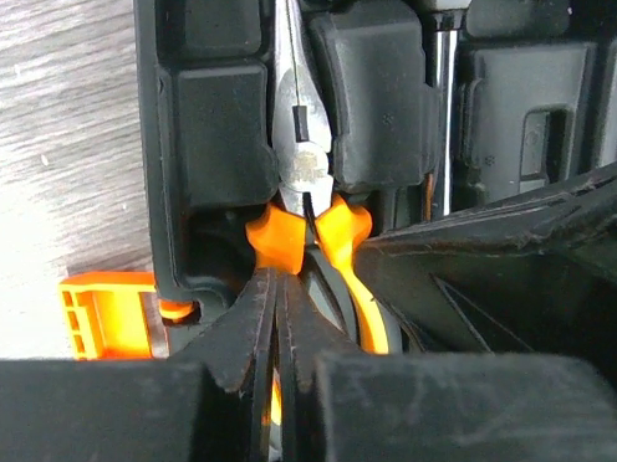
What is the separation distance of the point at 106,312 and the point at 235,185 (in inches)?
2.66

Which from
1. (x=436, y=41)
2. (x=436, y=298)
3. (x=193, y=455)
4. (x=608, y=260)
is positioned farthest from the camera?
(x=436, y=41)

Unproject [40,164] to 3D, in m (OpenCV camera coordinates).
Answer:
(-0.083, -0.021, 0.146)

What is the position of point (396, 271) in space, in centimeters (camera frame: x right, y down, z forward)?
(2.3, 1.1, 13.0)

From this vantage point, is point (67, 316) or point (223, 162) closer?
point (223, 162)

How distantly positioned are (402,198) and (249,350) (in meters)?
0.099

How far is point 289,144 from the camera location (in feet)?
0.468

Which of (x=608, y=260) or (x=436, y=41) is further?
(x=436, y=41)

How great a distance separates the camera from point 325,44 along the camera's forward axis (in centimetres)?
13.2

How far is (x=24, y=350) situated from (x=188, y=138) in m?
0.102

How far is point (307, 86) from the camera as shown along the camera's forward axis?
5.46 inches

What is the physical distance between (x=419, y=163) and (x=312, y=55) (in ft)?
0.150

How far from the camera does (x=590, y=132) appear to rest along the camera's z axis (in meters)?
0.158

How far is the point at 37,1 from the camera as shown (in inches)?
5.20

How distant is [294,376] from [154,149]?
0.249 ft

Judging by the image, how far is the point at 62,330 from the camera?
0.545 ft

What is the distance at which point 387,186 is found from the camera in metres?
0.152

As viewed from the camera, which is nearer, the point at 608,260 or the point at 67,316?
the point at 608,260

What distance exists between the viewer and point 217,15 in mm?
140

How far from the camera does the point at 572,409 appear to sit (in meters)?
0.034

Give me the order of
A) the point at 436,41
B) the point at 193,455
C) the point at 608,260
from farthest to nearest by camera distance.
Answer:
1. the point at 436,41
2. the point at 608,260
3. the point at 193,455

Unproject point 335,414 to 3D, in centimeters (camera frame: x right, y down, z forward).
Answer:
(0.2, 1.4, 3.7)
